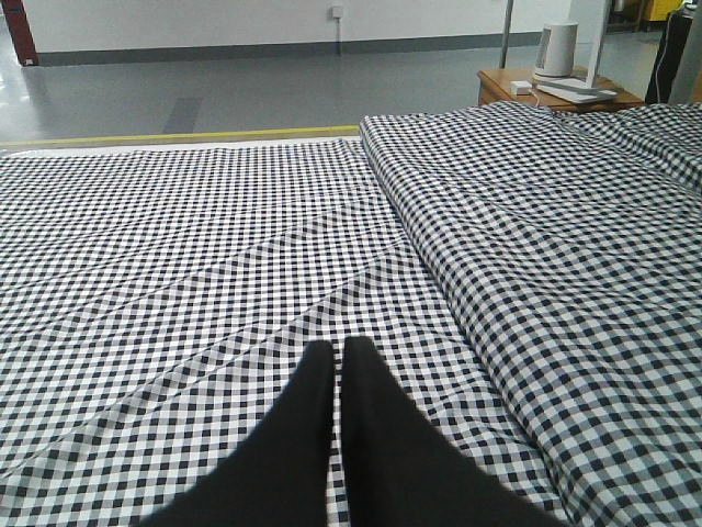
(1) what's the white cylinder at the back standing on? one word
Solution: Table
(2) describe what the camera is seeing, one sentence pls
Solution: A large surface covered in black and white checked fabric fills most of the view, with dark gripper fingers at the bottom and a small wooden table holding white objects at the back right.
(3) By how much does the camera's distance to the surface at (23, 182) exceed its distance to the surface at (375, 264)?
Solution: 35.5 cm
(4) Which is farther out, the surface at (188, 349) or the checked bed @ (197, 254)?
Solution: the checked bed @ (197, 254)
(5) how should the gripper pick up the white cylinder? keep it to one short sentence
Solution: Grip it gently around the sides and lift straight up, without knocking the white stand beside it.
